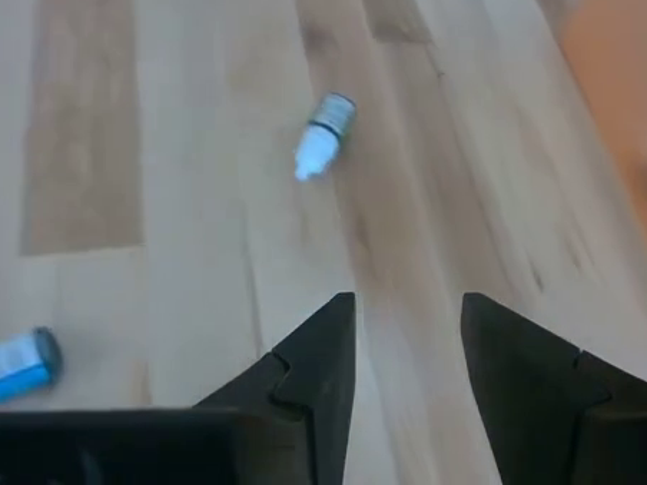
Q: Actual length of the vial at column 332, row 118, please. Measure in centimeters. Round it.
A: 5 centimeters
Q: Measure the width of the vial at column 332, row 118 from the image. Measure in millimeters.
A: 18 millimeters
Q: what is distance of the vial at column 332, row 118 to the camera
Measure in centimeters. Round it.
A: 22 centimeters
